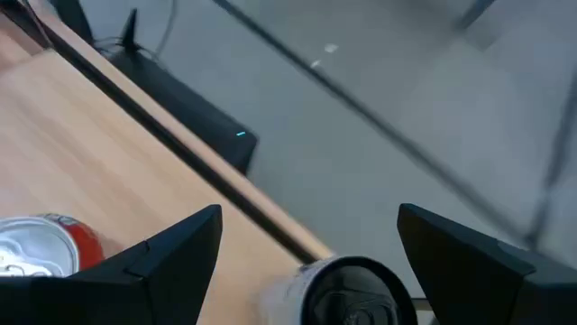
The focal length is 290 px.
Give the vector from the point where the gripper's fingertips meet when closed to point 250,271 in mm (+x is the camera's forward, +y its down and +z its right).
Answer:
(163, 81, -44)

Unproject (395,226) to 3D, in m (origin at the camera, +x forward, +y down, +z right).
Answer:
(1.349, 0.287, 0.503)

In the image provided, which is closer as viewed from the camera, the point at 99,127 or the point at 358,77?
the point at 99,127

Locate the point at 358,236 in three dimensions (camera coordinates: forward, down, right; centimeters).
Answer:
(128.9, 32.2, 31.7)

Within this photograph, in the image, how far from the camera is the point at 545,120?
191.4 centimetres

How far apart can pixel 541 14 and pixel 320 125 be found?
7.926 ft

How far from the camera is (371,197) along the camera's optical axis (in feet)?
4.53

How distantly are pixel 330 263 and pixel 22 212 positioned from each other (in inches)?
10.68

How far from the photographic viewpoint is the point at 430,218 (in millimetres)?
90

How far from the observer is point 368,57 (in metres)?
1.76

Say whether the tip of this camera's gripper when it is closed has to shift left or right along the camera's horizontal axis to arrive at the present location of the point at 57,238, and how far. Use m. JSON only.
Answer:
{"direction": "left", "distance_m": 0.122}

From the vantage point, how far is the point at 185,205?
28.3cm

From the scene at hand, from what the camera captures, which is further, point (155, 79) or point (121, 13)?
point (121, 13)

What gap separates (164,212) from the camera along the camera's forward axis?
275 millimetres

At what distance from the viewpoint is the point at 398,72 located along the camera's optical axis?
5.815ft

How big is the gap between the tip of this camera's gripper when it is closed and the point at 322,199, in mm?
1226

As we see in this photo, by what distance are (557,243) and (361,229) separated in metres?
1.13

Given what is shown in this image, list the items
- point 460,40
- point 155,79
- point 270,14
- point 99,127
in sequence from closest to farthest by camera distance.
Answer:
point 99,127 → point 155,79 → point 270,14 → point 460,40

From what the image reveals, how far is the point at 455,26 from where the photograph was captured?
6.914ft

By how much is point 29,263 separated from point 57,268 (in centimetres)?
1.3

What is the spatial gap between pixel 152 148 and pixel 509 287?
0.988 feet

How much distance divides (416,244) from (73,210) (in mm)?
283

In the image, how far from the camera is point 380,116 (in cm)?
159.2

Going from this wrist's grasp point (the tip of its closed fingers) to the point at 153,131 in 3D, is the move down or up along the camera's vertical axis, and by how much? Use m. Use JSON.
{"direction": "up", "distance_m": 0.054}

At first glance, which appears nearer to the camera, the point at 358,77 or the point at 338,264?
the point at 338,264

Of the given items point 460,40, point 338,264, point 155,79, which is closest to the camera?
point 338,264

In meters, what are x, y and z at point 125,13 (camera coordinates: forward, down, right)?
(1.475, -0.760, -0.815)
